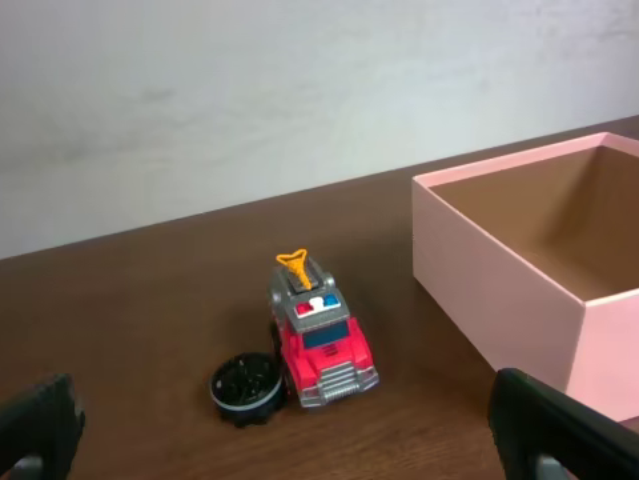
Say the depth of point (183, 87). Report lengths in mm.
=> It's roughly 538 mm from the lens.
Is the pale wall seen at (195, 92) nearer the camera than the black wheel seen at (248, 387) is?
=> no
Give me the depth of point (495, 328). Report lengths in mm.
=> Point (495, 328) sits about 298 mm away.
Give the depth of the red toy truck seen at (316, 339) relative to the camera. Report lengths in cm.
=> The depth is 28.6 cm.
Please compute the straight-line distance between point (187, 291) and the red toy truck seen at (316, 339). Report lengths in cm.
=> My estimate is 21.1 cm.
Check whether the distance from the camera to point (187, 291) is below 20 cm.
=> no
